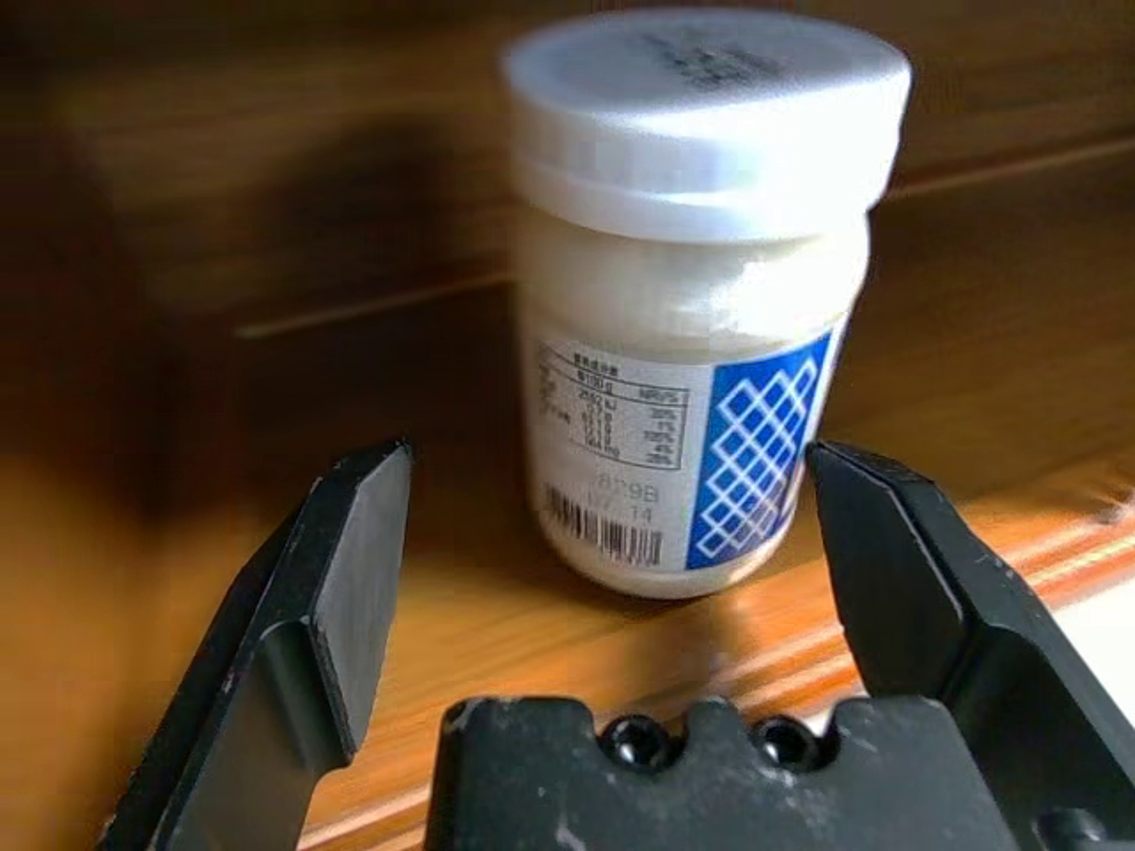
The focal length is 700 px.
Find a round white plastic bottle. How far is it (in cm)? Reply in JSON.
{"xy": [703, 151], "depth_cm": 8.3}
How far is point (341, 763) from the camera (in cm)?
7.7
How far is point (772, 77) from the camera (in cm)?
8.9
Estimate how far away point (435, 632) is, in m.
0.132
